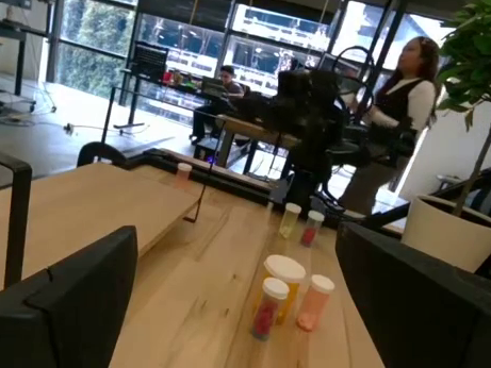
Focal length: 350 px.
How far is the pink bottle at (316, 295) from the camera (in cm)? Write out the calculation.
Actual size: about 6.6 cm
Edge pixels: (301, 329), (325, 276)
Size in the image = sqrt((325 - 301)^2 + (329 - 276)^2) = 58 px
Depth = focal length * actual size / size in the image = 350 * 6.6 / 58 = 39.8 cm
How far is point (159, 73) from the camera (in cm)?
346.4
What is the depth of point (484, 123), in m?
3.01
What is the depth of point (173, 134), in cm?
356.2
